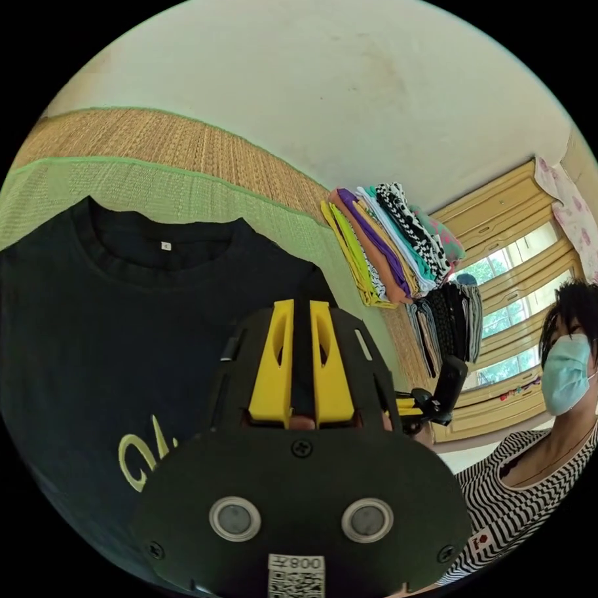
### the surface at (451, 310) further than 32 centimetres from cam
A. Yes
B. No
A

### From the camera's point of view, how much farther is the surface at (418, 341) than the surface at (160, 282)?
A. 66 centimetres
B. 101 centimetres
A

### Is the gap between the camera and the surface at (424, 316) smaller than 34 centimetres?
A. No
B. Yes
A

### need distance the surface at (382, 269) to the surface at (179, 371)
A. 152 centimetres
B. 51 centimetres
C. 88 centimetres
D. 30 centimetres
B

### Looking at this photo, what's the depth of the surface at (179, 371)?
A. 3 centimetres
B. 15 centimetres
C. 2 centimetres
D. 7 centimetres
B

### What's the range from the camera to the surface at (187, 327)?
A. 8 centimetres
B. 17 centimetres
B

